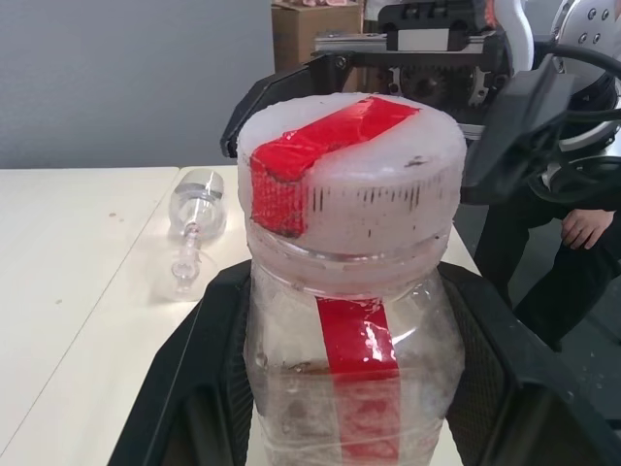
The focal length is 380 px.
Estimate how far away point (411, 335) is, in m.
0.07
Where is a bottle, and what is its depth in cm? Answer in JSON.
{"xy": [350, 177], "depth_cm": 5.6}
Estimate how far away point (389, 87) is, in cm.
15.5
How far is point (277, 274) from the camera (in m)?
0.07
